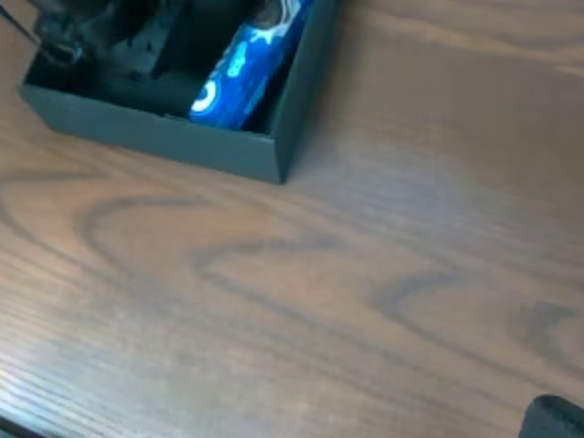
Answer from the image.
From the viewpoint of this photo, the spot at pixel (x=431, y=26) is twenty-one inches away.
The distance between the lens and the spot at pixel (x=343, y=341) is eighteen inches.
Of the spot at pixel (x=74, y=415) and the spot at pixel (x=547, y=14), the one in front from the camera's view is the spot at pixel (x=74, y=415).
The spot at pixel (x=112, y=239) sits nineteen inches from the camera.
